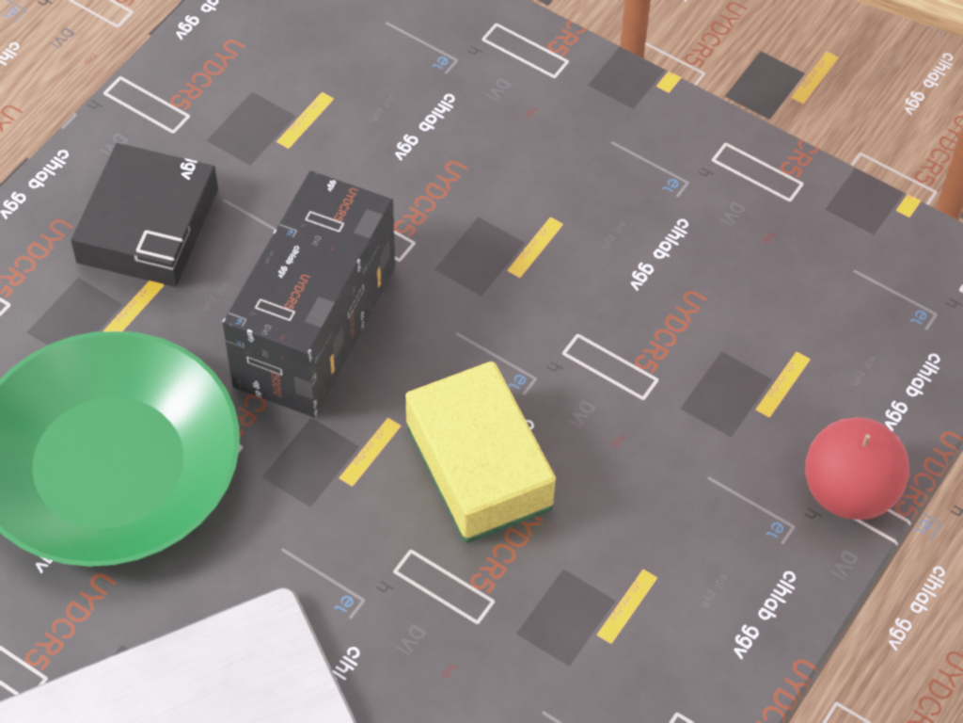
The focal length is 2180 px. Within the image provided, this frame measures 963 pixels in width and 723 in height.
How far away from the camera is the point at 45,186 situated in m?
1.430

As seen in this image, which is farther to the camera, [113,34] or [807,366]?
[113,34]

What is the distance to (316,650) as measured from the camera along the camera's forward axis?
124.4 centimetres

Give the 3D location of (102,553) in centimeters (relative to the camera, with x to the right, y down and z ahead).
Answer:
(-22.1, 11.1, 126.7)

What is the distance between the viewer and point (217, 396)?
132.1cm

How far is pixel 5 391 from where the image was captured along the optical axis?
132.1cm

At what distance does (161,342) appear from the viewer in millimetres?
1338

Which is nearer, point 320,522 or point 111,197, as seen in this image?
point 320,522

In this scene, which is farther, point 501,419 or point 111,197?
point 111,197

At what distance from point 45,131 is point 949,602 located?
1.183 meters

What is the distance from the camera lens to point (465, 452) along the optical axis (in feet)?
4.209

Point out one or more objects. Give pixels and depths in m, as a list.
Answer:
- sponge (480, 452): 1.283 m
- box (310, 294): 1.298 m

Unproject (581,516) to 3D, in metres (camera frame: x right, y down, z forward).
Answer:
(0.060, 0.093, 1.306)

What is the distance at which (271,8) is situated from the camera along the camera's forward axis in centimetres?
151.4

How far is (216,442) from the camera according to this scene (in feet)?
4.298

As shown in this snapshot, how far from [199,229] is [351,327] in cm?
13.6

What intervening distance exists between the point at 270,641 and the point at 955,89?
1.649 meters

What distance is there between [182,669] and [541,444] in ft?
0.848
